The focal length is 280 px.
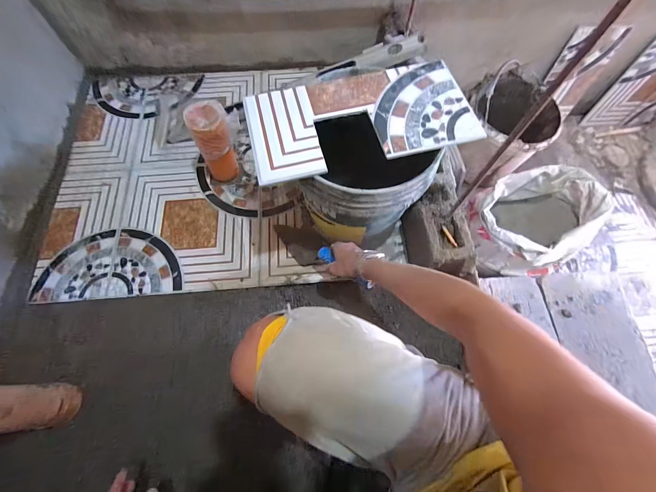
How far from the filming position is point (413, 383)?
355 mm

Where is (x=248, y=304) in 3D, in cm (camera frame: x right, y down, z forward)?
(-20.7, 15.2, 74.0)

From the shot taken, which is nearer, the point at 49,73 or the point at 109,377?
the point at 109,377

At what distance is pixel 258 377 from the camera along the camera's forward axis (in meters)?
0.347

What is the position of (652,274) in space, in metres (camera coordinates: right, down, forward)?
(1.171, 0.101, 1.024)

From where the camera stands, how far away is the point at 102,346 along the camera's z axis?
80.7 centimetres

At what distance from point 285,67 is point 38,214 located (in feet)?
3.005

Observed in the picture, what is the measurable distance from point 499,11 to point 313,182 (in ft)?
2.975

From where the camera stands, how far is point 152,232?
2.696 ft

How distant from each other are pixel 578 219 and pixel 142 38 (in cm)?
144.5

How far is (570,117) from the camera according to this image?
4.052 feet

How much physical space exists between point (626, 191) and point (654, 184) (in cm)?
12.7

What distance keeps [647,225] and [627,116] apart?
1.604 feet

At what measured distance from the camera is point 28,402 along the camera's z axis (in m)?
0.598

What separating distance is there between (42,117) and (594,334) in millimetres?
1661

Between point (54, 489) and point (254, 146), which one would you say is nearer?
point (254, 146)

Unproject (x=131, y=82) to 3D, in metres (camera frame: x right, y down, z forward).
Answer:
(-0.709, -0.592, 1.027)

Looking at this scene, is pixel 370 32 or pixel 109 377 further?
pixel 370 32

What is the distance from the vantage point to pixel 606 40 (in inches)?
37.68

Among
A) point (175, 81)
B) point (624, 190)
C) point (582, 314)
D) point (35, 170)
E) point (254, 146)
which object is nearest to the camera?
point (254, 146)

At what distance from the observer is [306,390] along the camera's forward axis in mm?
336

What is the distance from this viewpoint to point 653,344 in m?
0.946

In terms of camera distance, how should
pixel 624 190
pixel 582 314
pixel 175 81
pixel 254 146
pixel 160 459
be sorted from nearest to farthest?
pixel 254 146
pixel 160 459
pixel 582 314
pixel 175 81
pixel 624 190
